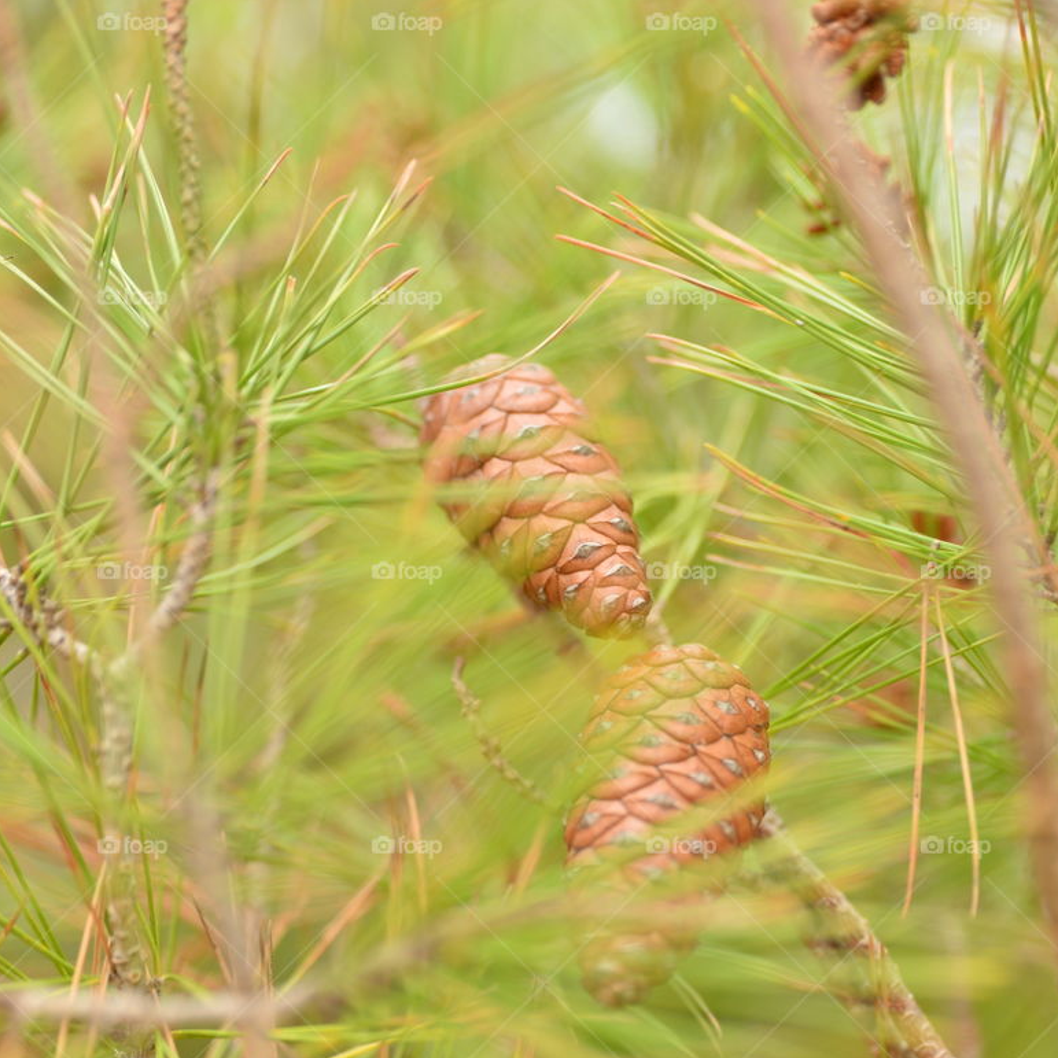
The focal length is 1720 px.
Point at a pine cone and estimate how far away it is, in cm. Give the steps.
Pixel: (660, 782)
Endpoints: (615, 1003), (699, 645)
Size in the image = sqrt((699 - 615)^2 + (1003 - 645)^2) = 368 px
Physical size ≈ 8.3 cm
Depth = focal length * physical size / size in the image = 1720 * 8.3 / 368 = 38.8 cm
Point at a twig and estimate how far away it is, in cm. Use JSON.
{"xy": [183, 95], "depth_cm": 35.5}
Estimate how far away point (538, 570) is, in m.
0.421
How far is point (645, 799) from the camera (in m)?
0.381
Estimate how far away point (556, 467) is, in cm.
42.3
